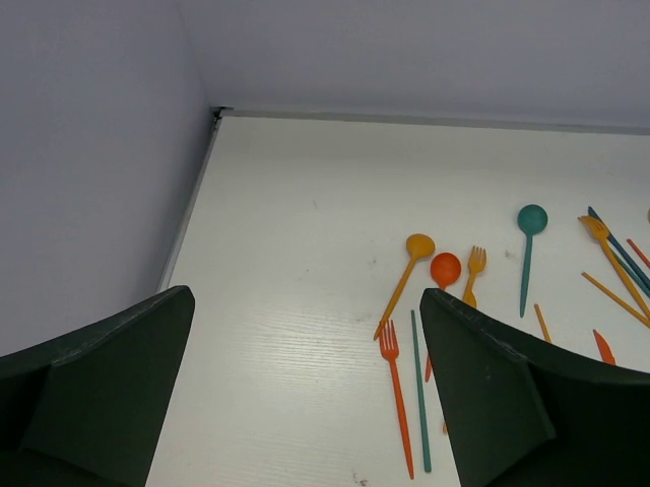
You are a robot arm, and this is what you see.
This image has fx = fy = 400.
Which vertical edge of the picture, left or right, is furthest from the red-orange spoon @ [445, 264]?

left

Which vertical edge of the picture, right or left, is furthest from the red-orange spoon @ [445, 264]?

left

